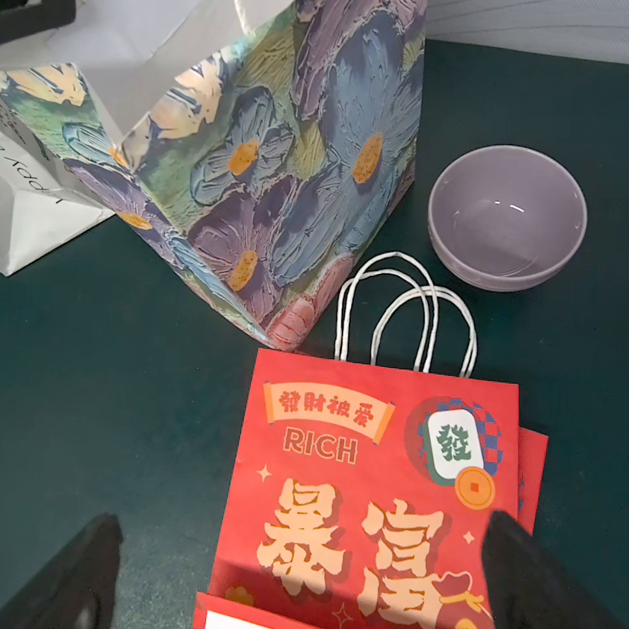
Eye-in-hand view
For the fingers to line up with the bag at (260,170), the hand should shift 2.0 centimeters left.
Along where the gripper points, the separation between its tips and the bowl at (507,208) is 32.1 centimeters.
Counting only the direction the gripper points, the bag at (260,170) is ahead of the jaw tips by 17.0 centimeters.
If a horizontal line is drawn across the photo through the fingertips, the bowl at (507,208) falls above it.
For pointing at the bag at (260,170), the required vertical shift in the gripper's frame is up.
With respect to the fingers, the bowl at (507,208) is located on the right.
